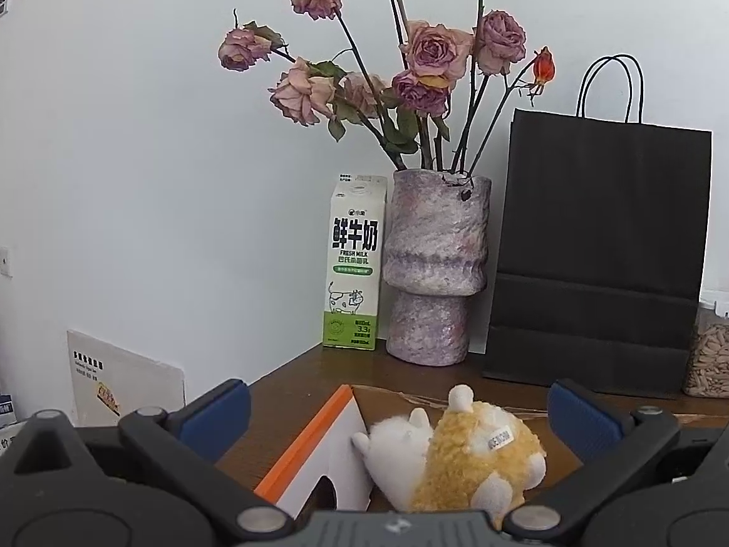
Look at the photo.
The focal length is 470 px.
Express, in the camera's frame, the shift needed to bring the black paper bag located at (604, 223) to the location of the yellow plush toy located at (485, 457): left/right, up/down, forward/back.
Left: 20.1 cm / down: 13.7 cm / back: 31.6 cm
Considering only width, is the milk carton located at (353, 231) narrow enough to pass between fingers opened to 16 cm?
Yep
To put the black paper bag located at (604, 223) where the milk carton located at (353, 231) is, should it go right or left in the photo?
Left
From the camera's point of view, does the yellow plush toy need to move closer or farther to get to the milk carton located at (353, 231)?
Farther
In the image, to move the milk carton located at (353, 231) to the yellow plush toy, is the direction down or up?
Down
